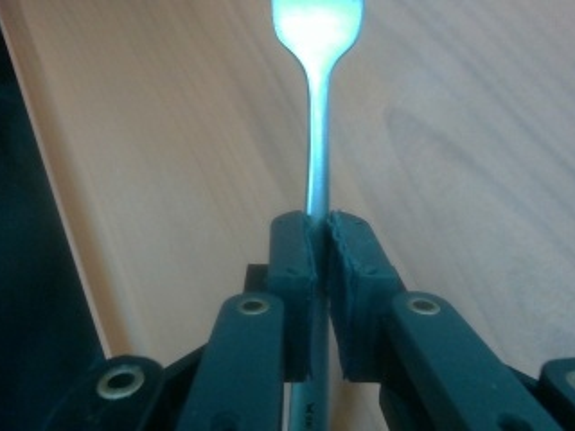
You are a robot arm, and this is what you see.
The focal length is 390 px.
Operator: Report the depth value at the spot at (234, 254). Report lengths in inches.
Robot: 6.4in
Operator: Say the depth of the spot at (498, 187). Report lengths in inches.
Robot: 5.6in
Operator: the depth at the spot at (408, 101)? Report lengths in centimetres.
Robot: 15.9cm
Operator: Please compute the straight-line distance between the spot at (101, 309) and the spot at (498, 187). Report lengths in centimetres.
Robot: 16.7cm
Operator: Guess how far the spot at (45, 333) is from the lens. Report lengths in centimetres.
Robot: 17.9cm
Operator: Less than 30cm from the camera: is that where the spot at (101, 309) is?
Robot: yes
